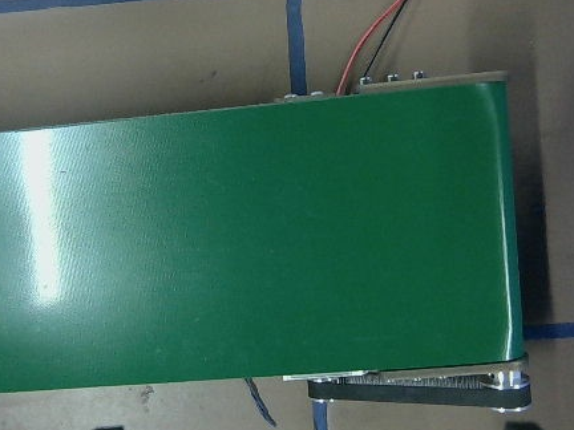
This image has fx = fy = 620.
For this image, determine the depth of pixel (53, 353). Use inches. 13.6 in.
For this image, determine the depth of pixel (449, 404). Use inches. 13.6 in.
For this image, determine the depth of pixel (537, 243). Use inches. 15.8 in.
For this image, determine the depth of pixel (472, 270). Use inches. 13.2 in.
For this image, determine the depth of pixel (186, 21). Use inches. 15.8 in.
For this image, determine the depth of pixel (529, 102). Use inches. 15.6 in.
